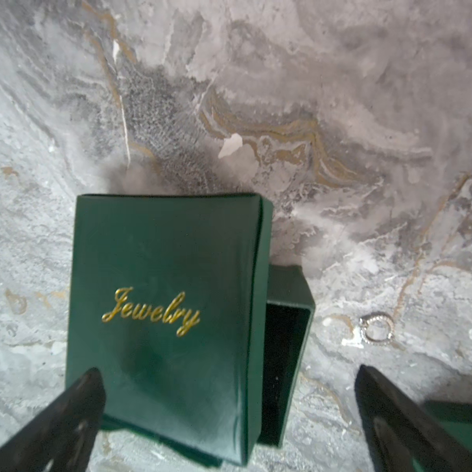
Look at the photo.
The green box at pixel (168, 310) — how far ahead of the fingertips along the approach axis?
Answer:
9 mm
Whether the green box at pixel (168, 310) is to the gripper's right.
(A) Yes (B) No
Answer:
(B)
Which vertical adjustment, up or down in the camera picture, aims the jaws straight at the green box at pixel (168, 310)?
(A) up (B) down
Answer:
(A)
